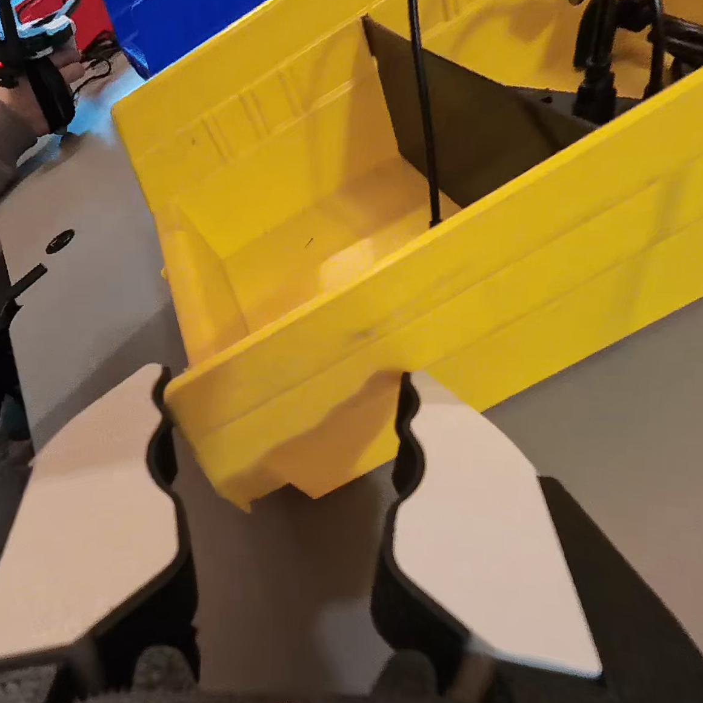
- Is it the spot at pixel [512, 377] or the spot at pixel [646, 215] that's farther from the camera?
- the spot at pixel [512, 377]
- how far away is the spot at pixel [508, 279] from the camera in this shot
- about 5.3 inches
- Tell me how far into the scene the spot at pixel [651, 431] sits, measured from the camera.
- about 6.9 inches
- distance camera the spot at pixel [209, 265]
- about 10.0 inches
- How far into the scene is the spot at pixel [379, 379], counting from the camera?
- about 5.5 inches
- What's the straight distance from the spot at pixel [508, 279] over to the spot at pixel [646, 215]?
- about 1.5 inches
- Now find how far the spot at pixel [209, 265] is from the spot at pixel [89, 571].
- about 8.2 inches
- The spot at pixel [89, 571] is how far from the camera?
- about 2.5 inches
